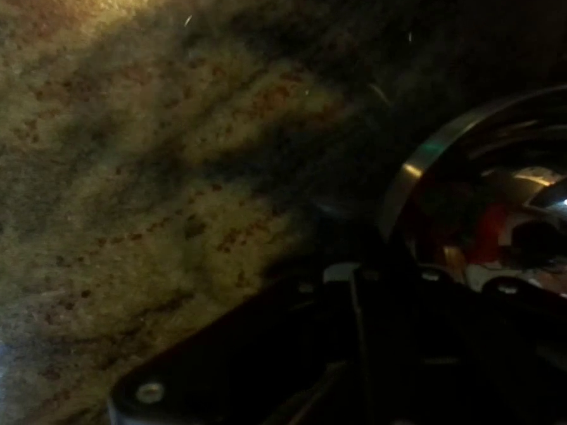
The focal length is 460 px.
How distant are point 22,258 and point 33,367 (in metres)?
0.06

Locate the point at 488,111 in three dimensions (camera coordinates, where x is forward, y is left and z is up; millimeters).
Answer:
(170, -75, 37)

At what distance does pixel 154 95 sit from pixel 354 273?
0.12 m

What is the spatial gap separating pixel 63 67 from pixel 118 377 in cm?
15.2

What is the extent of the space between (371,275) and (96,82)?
0.14 m

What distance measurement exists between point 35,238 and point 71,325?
0.05 meters

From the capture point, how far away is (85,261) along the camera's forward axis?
21.8cm

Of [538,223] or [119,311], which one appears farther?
[119,311]

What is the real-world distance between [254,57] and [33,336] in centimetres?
16.9

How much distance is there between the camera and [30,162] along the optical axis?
20.1 cm

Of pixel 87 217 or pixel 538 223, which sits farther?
pixel 87 217

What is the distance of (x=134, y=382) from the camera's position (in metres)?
0.09

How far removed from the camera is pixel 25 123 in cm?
19.6

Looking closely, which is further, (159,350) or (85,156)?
(159,350)

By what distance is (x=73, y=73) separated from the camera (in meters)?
0.19

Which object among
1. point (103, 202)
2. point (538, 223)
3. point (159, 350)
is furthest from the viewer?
point (159, 350)

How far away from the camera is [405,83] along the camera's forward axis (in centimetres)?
20.8

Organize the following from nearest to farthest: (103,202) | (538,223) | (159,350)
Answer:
(538,223)
(103,202)
(159,350)

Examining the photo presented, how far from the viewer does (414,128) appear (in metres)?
0.21

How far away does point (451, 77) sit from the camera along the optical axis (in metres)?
0.21

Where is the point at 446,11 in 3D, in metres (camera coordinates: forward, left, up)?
(0.200, -0.071, 0.087)

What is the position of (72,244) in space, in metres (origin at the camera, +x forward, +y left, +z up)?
(0.215, 0.097, -0.015)

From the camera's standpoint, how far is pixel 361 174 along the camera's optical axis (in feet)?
0.72
